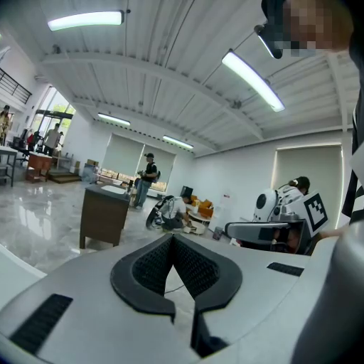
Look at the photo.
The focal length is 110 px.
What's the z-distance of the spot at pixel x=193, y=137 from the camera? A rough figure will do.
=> 3.7 m.
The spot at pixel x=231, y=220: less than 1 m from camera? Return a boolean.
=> False
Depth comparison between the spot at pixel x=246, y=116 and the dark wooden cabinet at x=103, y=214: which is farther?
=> The spot at pixel x=246, y=116.
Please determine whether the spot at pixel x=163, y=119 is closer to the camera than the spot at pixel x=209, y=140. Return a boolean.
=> True
